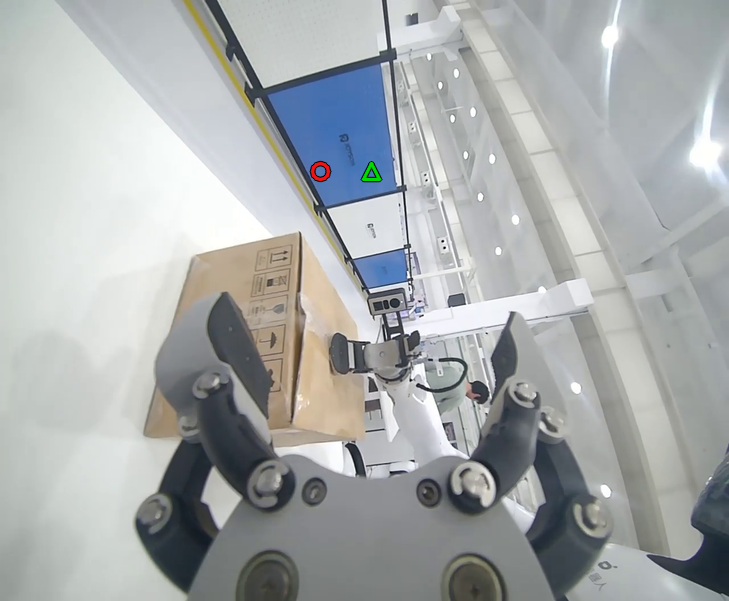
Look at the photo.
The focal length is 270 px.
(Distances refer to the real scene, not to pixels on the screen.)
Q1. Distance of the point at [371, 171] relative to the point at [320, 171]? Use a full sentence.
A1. In the real scene, the point at [320, 171] and the point at [371, 171] are separated by 0.55 metres, point to point.

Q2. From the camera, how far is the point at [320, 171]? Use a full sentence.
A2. The point at [320, 171] has a depth from the camera of 2.86 metres.

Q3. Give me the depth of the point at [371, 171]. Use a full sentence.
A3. The point at [371, 171] sits 2.97 metres from the camera.

